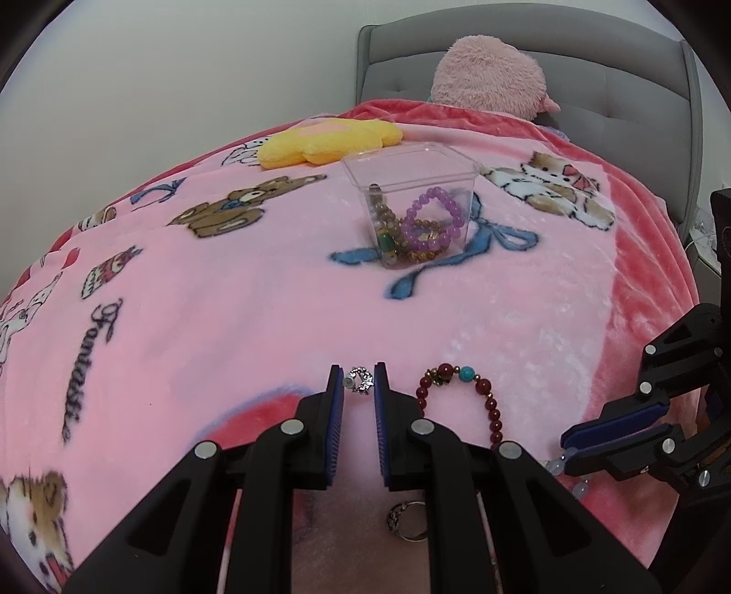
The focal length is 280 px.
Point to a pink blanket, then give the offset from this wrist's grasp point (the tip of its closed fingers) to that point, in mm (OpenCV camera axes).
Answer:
[228,320], offset (-91, -25, 47)

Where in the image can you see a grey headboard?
(617, 69)

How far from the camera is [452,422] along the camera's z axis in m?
0.118

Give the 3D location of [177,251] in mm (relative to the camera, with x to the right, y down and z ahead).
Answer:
(-200, -60, 254)

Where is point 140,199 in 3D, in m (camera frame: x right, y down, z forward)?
(-0.563, -0.273, 0.508)

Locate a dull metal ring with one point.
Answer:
(406, 526)

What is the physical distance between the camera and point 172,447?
109mm

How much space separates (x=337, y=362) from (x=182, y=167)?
3.192 feet

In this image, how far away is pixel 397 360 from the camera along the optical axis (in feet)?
0.486

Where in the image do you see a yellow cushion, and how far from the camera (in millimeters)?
(328, 140), 446 millimeters

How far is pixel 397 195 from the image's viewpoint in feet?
0.583

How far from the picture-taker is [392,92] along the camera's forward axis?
100.4cm

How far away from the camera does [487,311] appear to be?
166 mm

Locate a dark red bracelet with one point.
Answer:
(475,402)

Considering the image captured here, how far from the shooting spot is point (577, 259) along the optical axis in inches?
7.92

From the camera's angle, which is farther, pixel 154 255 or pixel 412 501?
pixel 154 255

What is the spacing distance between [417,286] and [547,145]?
60.4cm

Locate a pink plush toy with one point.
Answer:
(489, 78)

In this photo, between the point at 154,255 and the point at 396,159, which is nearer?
the point at 396,159

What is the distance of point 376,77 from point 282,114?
51.1 cm

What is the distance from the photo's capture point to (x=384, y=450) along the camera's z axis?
7.5 centimetres

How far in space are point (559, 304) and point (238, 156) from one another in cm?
83.0

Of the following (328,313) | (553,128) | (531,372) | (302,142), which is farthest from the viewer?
(553,128)
